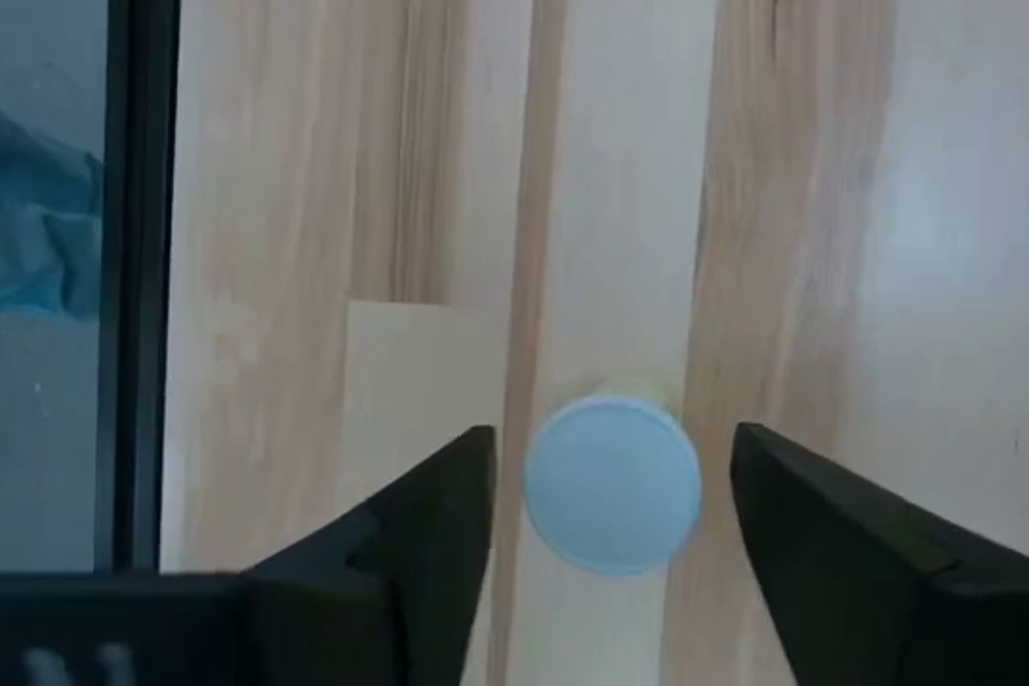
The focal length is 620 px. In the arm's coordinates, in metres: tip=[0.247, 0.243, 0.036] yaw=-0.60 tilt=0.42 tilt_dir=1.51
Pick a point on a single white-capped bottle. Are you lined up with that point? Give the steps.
Single white-capped bottle: pixel (608, 484)
Spot straight below the gripper: (622, 451)
Error right in the image ≈ 0.001 m
Error up in the image ≈ -0.002 m
Image right, in the arm's axes = (cos(yaw), sin(yaw)) = (cos(-0.60), sin(-0.60)) = (0.825, -0.565)
Image up, in the arm's axes = (-sin(yaw), cos(yaw)) = (0.565, 0.825)
Move = error right * image right + error up * image up = 0.001 * (0.825, -0.565) + (-0.002) * (0.565, 0.825) = (0.000, -0.002) m
Target = tip + move = (0.247, 0.243) + (0.000, -0.002) = (0.247, 0.241) m
Length of the move = sqrt(0.000^2 + (-0.002)^2) = 0.002 m
Lined up (within 0.02 m)? 0.002 < 0.02, so yes
